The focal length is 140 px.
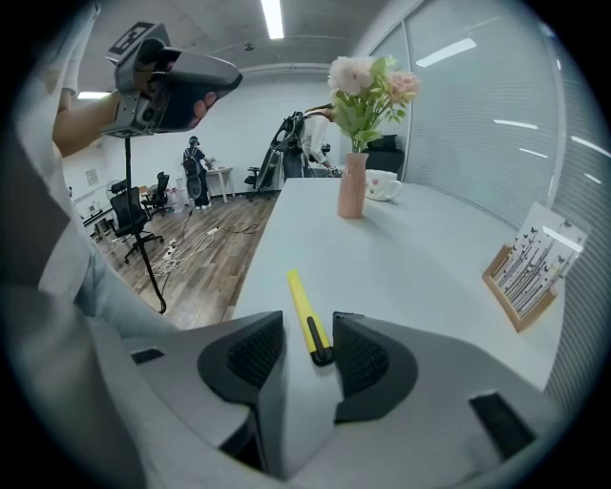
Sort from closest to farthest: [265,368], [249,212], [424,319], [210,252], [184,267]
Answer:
[265,368], [424,319], [184,267], [210,252], [249,212]

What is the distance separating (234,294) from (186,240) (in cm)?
138.8

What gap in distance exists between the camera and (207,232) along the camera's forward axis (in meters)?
1.879

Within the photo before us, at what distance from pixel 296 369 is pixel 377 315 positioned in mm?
82

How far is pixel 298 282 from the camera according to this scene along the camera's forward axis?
0.149 m

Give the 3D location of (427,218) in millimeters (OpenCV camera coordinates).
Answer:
(326, -62, 319)

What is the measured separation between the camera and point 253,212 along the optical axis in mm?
2501

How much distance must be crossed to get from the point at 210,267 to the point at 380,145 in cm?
209.3

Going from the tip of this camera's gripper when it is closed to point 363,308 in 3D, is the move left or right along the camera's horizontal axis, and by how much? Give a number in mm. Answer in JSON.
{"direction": "right", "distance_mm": 61}

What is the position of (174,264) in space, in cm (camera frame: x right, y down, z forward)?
(-146.4, 25.3, 126.5)

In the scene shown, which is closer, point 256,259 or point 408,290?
point 408,290

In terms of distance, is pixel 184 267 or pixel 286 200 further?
pixel 184 267

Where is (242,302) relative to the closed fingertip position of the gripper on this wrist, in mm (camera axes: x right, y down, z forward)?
(-55, 6, 21)

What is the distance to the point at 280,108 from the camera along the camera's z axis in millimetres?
2461

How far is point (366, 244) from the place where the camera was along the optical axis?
8.48 inches

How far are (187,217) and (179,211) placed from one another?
0.770 m

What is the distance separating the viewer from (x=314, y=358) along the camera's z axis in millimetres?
86

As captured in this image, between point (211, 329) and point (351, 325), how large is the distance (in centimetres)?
8.7

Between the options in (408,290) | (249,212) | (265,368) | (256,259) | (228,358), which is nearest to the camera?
(228,358)

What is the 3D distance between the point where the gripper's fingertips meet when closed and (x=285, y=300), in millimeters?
29

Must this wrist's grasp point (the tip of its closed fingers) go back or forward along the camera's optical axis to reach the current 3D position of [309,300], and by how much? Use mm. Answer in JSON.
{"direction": "forward", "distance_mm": 26}

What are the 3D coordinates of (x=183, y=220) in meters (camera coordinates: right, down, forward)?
(-2.416, -0.419, 2.338)

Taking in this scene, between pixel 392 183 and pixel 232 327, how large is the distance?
482 mm

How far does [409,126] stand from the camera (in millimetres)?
889

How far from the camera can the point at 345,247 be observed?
20.7 cm

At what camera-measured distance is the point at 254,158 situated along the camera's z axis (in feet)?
9.889

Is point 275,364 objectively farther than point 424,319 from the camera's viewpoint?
No
